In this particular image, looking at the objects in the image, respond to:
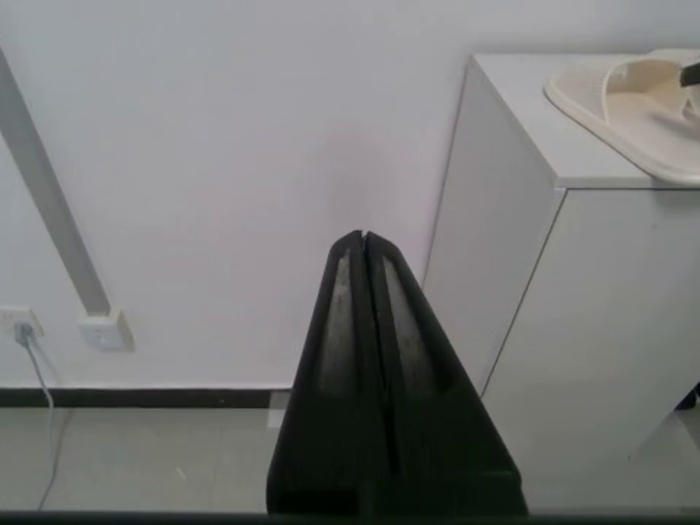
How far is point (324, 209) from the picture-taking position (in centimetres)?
77.2

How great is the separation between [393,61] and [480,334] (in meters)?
0.374

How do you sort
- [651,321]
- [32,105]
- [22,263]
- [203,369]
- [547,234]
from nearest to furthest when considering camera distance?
[547,234], [651,321], [32,105], [22,263], [203,369]

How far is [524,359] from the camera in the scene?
1.813 feet

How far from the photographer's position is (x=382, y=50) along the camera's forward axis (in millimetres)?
622

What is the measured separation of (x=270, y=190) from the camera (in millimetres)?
739

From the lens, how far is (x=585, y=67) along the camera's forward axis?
49.4 cm

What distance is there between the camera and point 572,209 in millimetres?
410

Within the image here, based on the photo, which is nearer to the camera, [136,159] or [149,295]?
[136,159]

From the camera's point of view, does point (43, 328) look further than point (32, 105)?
Yes

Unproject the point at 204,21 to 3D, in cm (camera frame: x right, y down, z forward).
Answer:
(-18.2, -30.2, 57.9)

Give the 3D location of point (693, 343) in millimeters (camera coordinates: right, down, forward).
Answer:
(400, 95, 562)

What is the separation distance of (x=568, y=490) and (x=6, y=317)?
1110 millimetres

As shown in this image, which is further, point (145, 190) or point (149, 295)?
point (149, 295)

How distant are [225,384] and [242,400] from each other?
0.062 m

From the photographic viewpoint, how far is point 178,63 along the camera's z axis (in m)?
0.607

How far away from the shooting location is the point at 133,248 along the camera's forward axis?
0.792 metres

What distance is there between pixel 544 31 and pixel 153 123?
543mm

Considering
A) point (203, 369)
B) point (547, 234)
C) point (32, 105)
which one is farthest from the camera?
point (203, 369)

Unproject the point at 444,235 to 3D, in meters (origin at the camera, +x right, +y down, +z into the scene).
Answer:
(0.146, -0.042, 0.750)

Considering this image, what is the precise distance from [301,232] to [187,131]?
9.56 inches

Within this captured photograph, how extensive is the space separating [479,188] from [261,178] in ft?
1.077

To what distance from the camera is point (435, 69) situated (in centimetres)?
64.4
